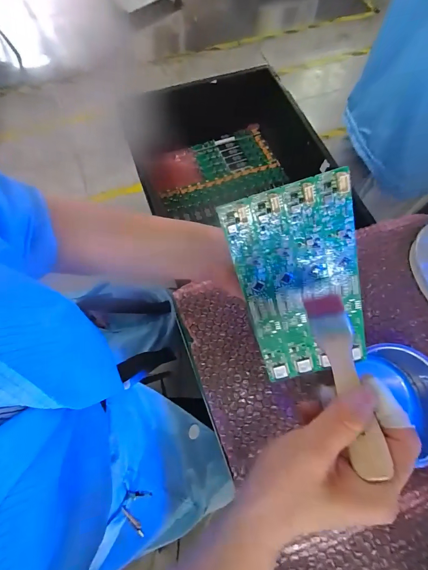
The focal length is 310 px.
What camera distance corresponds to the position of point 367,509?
6.39 inches

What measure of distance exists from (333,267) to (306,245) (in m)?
0.04

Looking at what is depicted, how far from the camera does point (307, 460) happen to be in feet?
0.57

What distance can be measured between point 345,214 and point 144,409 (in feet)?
1.15

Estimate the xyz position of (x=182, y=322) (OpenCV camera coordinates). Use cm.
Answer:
(-4.2, 5.1, 41.0)

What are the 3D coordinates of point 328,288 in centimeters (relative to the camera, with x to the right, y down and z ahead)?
(10.4, 0.3, 27.7)

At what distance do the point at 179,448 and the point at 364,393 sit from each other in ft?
1.08

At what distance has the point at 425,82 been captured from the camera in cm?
71.6

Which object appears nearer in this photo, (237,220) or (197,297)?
(237,220)

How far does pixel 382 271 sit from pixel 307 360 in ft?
0.75

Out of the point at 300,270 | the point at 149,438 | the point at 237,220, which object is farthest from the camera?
the point at 149,438

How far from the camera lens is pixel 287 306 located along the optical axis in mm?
288

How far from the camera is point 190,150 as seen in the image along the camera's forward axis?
892 millimetres

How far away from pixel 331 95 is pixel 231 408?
2.04 metres

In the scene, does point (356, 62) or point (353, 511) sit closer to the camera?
point (353, 511)

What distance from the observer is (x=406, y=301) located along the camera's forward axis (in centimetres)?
43.9

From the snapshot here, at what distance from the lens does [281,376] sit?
32.9cm

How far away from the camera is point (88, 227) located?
12.33 inches

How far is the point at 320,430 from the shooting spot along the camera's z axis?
0.598ft

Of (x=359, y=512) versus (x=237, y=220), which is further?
(x=237, y=220)

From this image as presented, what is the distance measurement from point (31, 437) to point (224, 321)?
0.860 ft

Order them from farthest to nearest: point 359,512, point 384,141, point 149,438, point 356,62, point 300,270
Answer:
1. point 356,62
2. point 384,141
3. point 149,438
4. point 300,270
5. point 359,512

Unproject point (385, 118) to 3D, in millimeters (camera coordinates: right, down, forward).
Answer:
(458, -445, 819)
